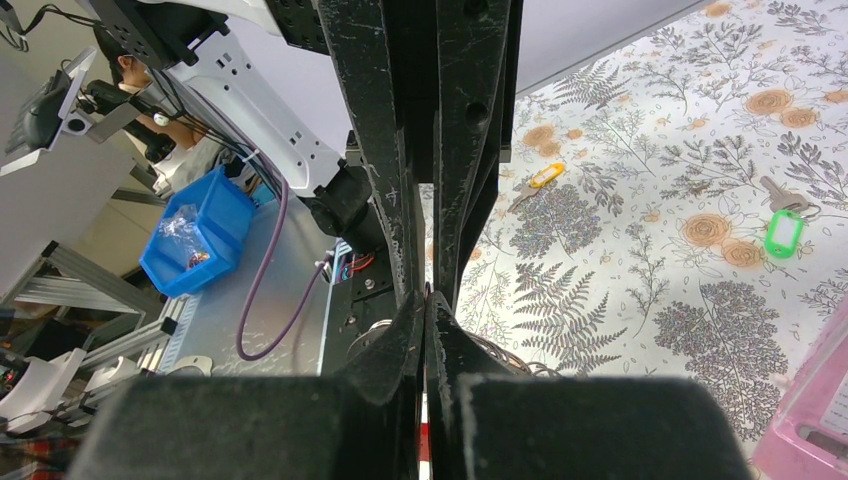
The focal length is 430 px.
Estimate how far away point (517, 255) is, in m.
0.51
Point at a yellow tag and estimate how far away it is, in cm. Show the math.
Position in the image: (549, 174)
Endpoints: (531, 186), (563, 164)
Apparent span = √((563 − 531)² + (186 − 164)²) = 39 px
Actual span ≈ 5.1 cm
Distance = focal length × actual span ÷ apparent span = 430 × 5.1 ÷ 39 = 56.2 cm
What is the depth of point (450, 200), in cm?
15.2
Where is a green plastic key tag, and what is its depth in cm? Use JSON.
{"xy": [787, 224], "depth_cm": 37.0}
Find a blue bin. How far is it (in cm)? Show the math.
Position in the image: (225, 205)
Endpoints: (147, 273), (250, 200)
Apparent span = √((250 − 147)² + (273 − 200)²) = 126 px
Actual span ≈ 24.2 cm
Distance = focal length × actual span ÷ apparent span = 430 × 24.2 ÷ 126 = 82.6 cm
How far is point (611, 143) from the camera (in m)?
0.54
